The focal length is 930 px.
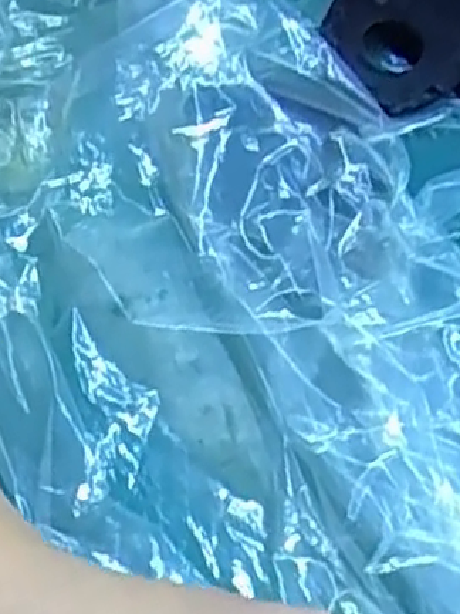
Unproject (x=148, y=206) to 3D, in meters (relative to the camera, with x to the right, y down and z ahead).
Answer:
(-0.028, -0.034, 0.316)

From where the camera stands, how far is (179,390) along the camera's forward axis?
0.988 ft

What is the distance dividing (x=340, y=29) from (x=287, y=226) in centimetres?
10.3

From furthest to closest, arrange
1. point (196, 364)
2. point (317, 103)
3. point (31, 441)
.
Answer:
point (317, 103) > point (196, 364) > point (31, 441)

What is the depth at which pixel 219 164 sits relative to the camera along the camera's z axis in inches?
12.41

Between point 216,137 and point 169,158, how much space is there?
18 millimetres

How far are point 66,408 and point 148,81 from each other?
12.4 cm

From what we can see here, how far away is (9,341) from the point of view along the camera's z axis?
294mm

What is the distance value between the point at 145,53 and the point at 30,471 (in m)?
0.154

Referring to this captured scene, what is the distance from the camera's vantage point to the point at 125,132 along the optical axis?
32.1cm

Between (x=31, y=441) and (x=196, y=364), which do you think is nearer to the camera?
(x=31, y=441)

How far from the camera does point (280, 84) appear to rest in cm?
33.4

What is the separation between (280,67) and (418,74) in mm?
64

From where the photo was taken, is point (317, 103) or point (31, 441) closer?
point (31, 441)

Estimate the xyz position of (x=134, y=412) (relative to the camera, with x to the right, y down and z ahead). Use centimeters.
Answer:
(-2.9, 3.2, 27.9)

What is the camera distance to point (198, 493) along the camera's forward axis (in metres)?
0.281

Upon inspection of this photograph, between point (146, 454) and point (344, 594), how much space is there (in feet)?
0.229

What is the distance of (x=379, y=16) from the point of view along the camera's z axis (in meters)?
0.372

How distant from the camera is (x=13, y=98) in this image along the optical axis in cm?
35.2

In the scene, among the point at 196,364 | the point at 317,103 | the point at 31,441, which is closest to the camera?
the point at 31,441

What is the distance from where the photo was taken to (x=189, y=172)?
0.317m

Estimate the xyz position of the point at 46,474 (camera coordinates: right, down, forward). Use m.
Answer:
(-0.053, 0.048, 0.267)
